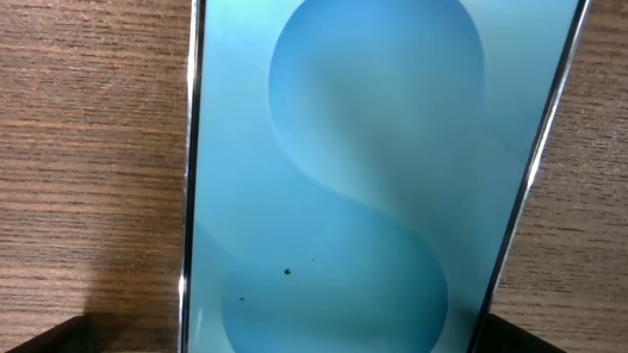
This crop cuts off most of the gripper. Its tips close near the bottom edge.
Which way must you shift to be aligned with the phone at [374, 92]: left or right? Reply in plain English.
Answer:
Aligning the TCP with the phone requires a shift to the right.
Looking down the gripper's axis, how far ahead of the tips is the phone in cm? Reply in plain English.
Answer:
The along-axis distance from the fingertips to the phone works out to 0.6 cm.
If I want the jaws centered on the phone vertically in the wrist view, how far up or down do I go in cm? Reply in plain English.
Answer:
Viewed through the wrist-mounted camera, the phone is displaced vertically from the gripper's boresight by 5.8 cm up.
